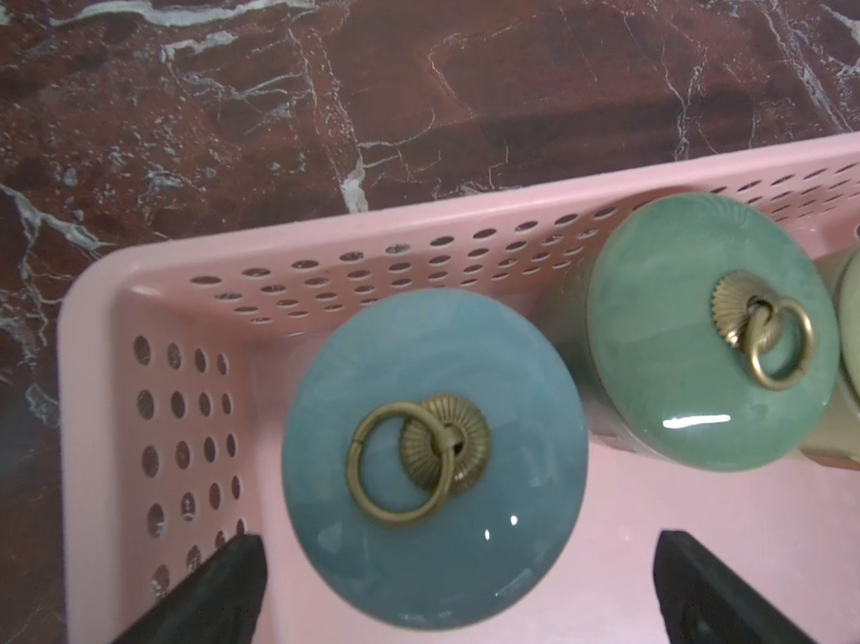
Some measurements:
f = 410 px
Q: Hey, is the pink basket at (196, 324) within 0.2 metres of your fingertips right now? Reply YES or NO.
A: YES.
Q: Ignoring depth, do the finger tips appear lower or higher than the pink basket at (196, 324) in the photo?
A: Lower.
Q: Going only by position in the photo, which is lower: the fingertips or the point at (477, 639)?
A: The point at (477, 639).
